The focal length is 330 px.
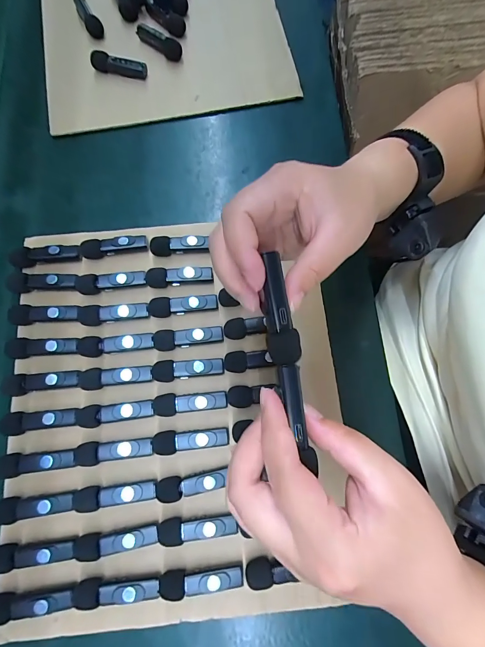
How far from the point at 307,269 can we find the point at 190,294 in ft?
0.522

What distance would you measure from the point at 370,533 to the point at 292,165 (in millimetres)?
190

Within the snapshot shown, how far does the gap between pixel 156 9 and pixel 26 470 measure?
538 millimetres

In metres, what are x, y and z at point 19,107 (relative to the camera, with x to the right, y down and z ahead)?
(-0.270, -0.261, 0.400)

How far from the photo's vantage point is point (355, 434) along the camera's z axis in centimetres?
17.8

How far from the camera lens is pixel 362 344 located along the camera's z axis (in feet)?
1.059

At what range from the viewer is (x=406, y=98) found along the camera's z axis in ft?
1.878

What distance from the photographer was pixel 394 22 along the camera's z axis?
0.550m

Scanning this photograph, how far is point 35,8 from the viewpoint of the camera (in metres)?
0.425

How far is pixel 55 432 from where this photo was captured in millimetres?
288

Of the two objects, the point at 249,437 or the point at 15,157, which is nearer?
the point at 249,437

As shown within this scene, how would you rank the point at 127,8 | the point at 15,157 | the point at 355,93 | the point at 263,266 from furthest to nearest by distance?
the point at 355,93, the point at 127,8, the point at 15,157, the point at 263,266

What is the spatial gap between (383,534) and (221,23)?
3.108ft

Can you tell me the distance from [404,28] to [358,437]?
0.693 metres

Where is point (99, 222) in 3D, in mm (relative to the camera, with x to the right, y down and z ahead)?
(-152, -107, 352)

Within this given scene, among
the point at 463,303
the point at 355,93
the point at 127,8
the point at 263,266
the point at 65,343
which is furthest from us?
the point at 355,93

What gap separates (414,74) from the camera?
0.548m

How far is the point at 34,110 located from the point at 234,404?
0.415 m

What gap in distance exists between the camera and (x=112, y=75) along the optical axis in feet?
1.295

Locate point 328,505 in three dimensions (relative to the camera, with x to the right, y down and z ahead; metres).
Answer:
(0.038, 0.081, 0.147)

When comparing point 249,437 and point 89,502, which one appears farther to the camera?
point 89,502

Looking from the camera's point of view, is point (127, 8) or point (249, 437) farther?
point (127, 8)

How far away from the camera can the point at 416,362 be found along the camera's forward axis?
31.4 centimetres
